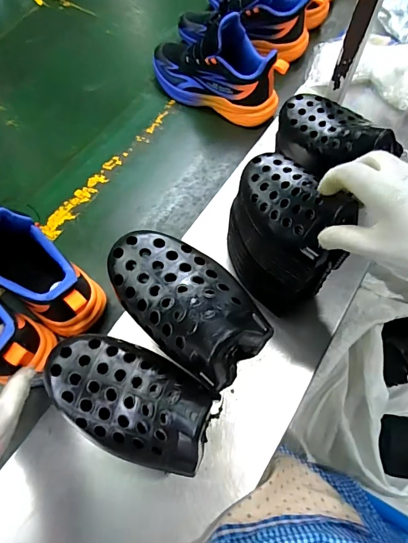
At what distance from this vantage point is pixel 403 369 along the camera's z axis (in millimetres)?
868

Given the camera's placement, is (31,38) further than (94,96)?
Yes

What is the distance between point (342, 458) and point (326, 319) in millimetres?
375

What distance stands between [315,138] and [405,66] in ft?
1.242

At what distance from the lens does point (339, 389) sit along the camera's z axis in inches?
28.85

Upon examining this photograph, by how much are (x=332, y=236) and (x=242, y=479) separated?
269 mm

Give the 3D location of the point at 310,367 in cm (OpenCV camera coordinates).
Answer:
(12.8, 11.5, 45.8)

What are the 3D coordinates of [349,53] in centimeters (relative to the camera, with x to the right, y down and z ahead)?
(17.2, -25.7, 45.0)

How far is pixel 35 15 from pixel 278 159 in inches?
28.91

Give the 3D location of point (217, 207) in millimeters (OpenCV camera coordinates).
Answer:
(20, -95, 566)

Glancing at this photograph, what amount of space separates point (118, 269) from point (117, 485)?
247 mm

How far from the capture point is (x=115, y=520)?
394mm

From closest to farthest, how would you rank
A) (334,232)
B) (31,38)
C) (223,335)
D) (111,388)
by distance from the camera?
(223,335) < (111,388) < (334,232) < (31,38)

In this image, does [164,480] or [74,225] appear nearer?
[164,480]

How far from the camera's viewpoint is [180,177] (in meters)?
0.618

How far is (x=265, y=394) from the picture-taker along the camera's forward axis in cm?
44.5

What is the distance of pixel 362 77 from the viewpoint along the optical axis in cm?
69.0

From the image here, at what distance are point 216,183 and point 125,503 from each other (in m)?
0.448

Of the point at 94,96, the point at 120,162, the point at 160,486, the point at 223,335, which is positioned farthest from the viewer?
the point at 94,96

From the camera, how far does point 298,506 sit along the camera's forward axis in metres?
0.395

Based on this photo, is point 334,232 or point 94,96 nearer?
point 334,232

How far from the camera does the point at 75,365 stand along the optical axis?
1.004ft

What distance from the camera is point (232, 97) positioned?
634 millimetres
